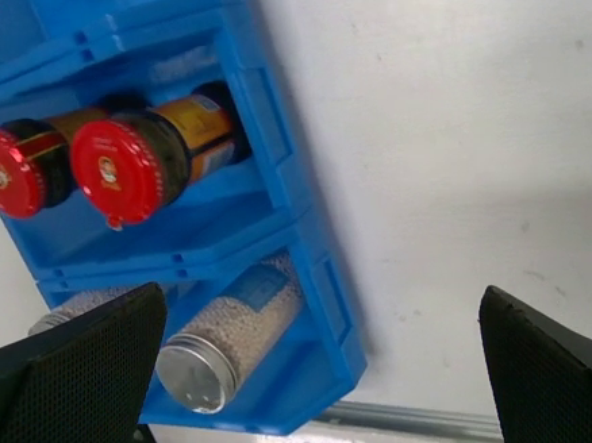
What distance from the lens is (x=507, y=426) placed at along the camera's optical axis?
4.65 inches

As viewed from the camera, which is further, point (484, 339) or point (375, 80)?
point (375, 80)

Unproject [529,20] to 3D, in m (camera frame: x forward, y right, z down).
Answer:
(0.309, 0.140, -0.121)

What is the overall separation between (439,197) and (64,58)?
0.875ft

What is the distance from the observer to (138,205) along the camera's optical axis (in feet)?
1.076

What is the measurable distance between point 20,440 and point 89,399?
0.022 metres

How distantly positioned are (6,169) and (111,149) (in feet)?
0.346

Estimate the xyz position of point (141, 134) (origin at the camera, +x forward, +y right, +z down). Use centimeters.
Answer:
(31.9, -9.0, -5.1)

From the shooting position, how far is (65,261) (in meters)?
0.456

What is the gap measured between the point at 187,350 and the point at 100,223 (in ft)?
0.707

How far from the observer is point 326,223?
441 millimetres

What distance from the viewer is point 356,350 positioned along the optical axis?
0.437 meters

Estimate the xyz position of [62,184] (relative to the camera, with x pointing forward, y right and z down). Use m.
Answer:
(0.391, -0.164, -0.026)

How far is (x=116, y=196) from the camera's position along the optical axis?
13.13 inches

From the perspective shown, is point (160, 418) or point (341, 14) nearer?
point (341, 14)

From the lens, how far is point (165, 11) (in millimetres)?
327

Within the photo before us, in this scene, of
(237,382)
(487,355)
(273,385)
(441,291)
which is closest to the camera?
(487,355)

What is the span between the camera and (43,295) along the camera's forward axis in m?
0.473

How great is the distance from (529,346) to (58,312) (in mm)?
403

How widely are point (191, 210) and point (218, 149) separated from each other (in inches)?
4.66

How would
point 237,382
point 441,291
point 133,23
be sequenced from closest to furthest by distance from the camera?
point 133,23 → point 237,382 → point 441,291

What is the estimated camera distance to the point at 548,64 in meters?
0.314
